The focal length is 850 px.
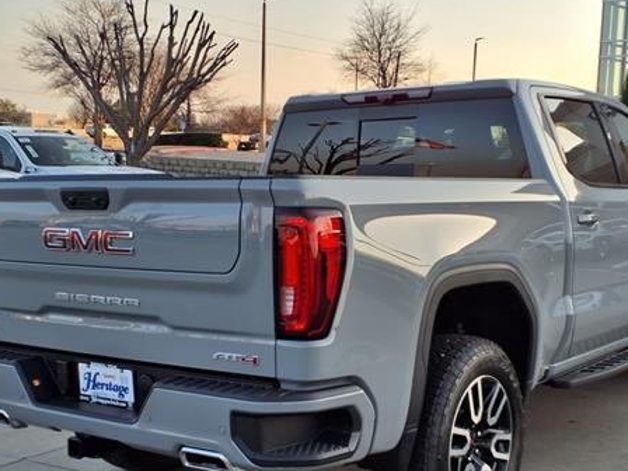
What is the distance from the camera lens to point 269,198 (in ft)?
8.93

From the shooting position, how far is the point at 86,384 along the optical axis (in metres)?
3.28

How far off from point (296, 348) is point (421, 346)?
59 cm

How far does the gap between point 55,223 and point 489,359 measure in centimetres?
179

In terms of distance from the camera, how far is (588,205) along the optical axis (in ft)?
13.6

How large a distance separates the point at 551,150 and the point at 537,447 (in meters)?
1.64

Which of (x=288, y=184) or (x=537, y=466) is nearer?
(x=288, y=184)

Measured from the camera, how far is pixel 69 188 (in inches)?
127

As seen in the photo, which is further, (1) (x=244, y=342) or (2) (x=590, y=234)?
(2) (x=590, y=234)

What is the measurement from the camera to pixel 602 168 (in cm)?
452

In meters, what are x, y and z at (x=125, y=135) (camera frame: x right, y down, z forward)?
(-6.88, -3.66, 31.20)

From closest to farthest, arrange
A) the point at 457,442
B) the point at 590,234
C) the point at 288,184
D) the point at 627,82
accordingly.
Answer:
the point at 288,184 < the point at 457,442 < the point at 590,234 < the point at 627,82

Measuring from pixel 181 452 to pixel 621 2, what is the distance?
35.8m

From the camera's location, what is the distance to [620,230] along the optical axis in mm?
4422

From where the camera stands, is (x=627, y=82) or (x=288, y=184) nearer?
(x=288, y=184)

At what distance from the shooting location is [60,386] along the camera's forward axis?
339 centimetres

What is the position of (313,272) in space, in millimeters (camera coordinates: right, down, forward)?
(-2, 118, 2687)

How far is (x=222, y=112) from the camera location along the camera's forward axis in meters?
58.8

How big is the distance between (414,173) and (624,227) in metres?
1.17

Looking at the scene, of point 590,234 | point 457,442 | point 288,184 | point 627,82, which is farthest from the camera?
point 627,82

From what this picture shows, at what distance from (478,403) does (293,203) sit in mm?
1281

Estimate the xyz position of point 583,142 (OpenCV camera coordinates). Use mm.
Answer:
(1432, -495, 4452)

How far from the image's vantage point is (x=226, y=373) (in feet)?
9.39
